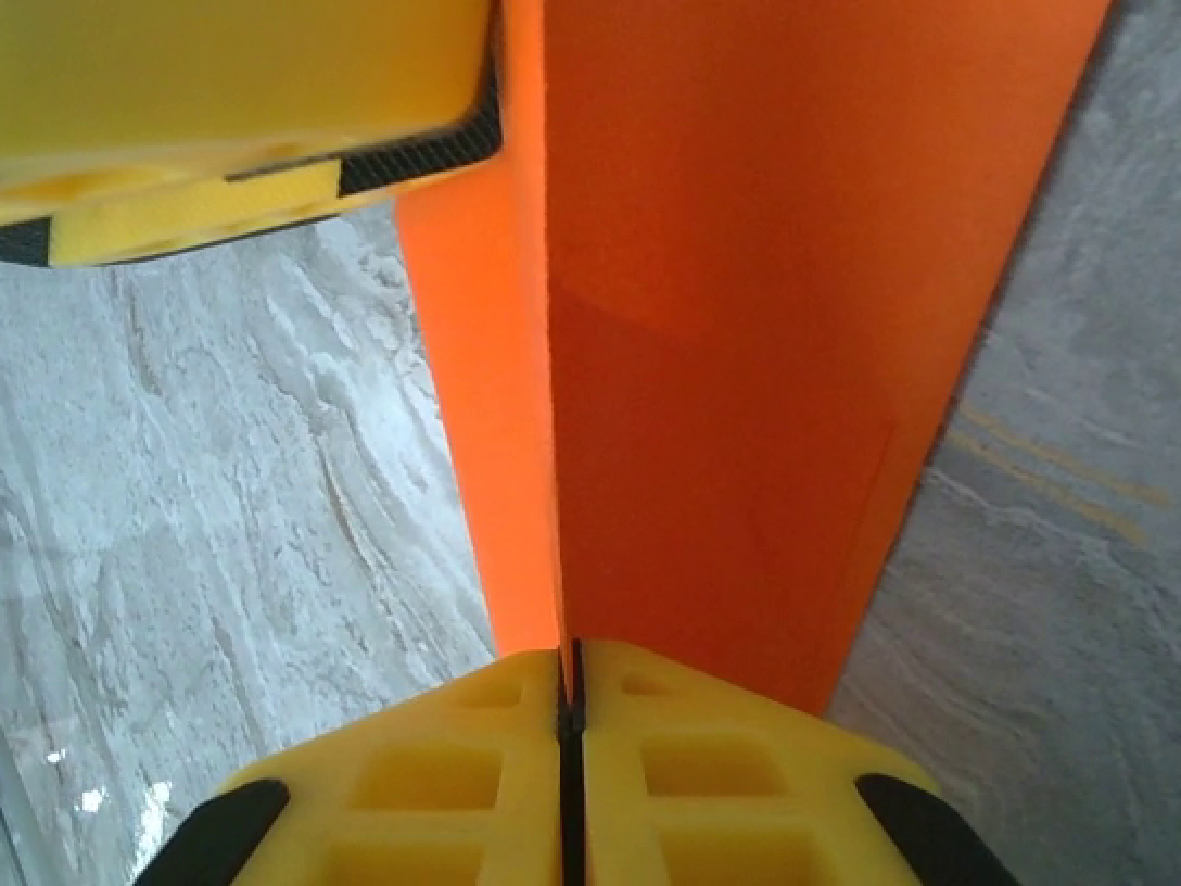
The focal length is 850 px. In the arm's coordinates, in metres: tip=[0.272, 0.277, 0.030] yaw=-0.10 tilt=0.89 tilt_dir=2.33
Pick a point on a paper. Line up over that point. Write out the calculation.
Paper: pixel (778, 235)
Going straight down, the gripper lands at: (664, 656)
Gap right in the image ≈ 0.021 m
Gap up in the image ≈ 0.048 m
Image right, in the arm's axes = (cos(yaw), sin(yaw)) = (cos(-0.10), sin(-0.10)) = (0.995, -0.100)
Image up, in the arm's axes = (-sin(yaw), cos(yaw)) = (0.100, 0.995)
Move = gap right · image right + gap up · image up = 0.021 · (0.995, -0.100) + 0.048 · (0.100, 0.995) = (0.026, 0.046) m
Goal = tip + move = (0.272, 0.277) + (0.026, 0.046) = (0.298, 0.323) m
Length of the move = √(0.026² + 0.046²) = 0.053 m
Lined up to begin with (within 0.02 m)? 0.053 ≥ 0.02, so no
